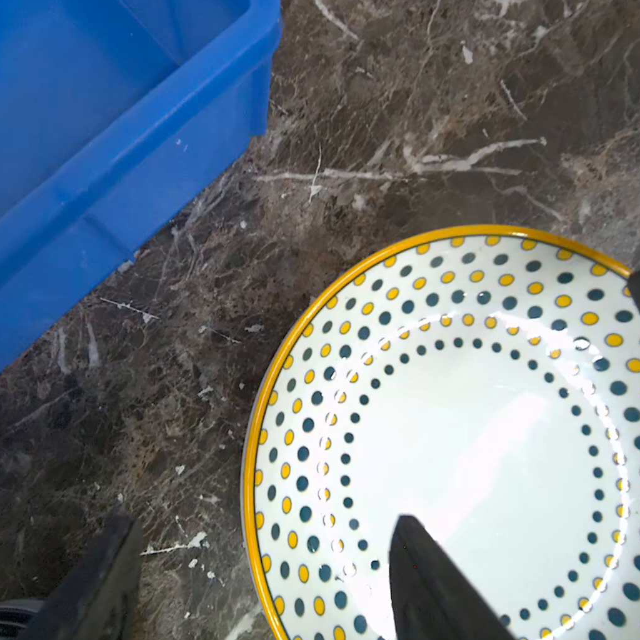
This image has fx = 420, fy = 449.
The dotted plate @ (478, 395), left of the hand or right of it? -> right
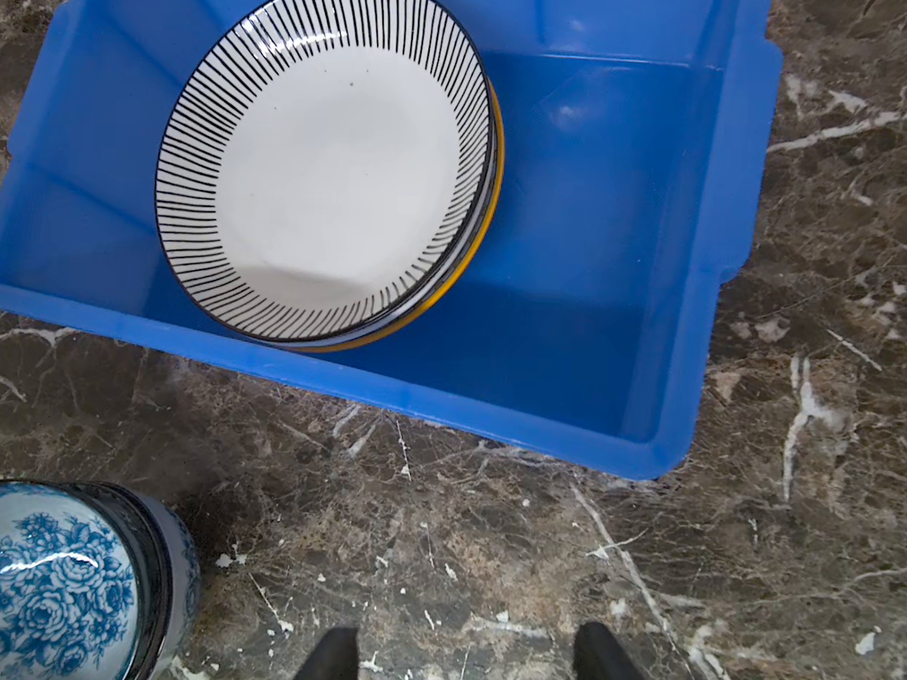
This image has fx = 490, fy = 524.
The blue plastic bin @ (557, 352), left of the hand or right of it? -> right
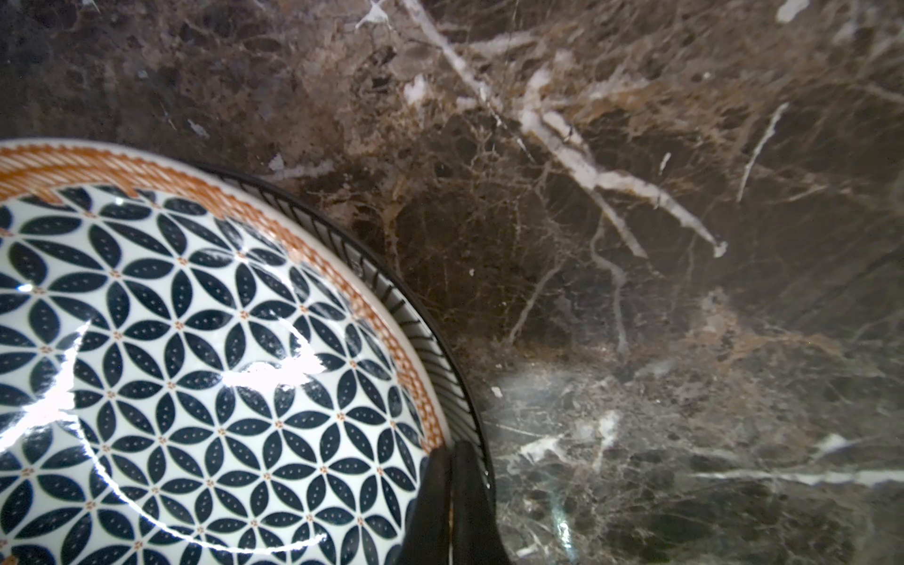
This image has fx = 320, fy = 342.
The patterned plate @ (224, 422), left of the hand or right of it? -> left
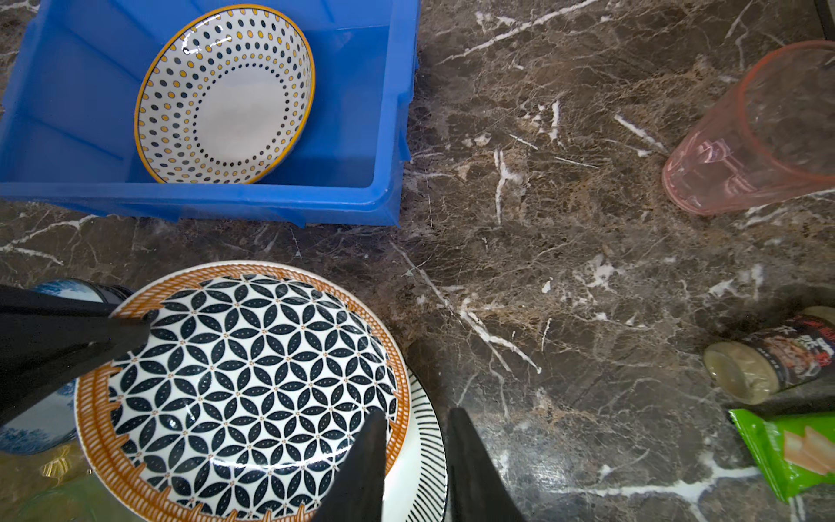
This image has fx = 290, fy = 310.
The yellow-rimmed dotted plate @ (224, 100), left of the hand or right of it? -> left
